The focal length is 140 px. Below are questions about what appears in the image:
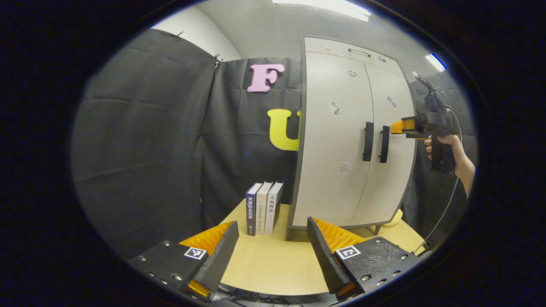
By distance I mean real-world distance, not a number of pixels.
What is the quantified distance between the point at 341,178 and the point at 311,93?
0.356m

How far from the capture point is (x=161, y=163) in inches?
23.76

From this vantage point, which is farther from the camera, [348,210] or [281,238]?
[281,238]

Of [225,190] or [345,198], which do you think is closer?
[345,198]

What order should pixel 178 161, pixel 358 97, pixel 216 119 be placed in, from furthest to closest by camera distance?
pixel 216 119, pixel 178 161, pixel 358 97

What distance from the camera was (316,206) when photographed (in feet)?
1.500

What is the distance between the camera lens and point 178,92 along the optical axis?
2.144ft

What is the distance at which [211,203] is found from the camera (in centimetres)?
97.1

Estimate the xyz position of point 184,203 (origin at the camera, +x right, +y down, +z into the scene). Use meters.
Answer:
(-0.602, 0.376, 0.738)

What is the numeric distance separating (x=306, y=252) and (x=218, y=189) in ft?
2.591

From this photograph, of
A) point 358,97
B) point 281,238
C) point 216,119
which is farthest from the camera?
point 216,119

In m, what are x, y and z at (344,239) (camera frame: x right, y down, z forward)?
(0.065, 0.086, 0.088)

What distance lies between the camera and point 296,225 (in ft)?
1.585

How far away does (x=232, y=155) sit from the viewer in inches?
37.87

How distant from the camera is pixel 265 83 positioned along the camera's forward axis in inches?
38.21

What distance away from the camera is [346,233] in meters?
0.098

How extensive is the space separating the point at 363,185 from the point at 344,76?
473 mm

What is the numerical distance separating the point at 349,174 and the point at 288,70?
1056mm

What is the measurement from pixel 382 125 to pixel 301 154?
1.135ft

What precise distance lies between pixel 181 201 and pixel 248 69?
51.24 inches

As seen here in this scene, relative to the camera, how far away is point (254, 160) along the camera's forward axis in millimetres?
970

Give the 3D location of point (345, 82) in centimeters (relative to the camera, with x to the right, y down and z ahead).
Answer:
(27.2, -31.0, 38.6)
